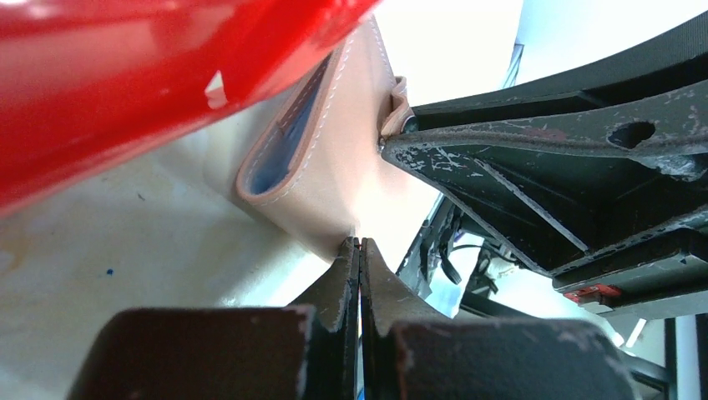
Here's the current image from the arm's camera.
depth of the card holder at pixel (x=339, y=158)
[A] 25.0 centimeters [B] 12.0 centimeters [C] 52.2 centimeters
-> B
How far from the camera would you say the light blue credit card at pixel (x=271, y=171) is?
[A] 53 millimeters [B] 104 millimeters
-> B
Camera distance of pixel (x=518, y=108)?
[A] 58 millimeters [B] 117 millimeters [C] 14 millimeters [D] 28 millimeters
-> B
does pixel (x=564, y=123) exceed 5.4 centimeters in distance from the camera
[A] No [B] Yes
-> B
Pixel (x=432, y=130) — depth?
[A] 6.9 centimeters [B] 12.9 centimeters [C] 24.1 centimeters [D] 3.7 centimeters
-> B
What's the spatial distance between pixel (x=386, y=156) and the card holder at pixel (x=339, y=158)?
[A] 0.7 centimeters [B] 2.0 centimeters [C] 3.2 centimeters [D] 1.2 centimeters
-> C
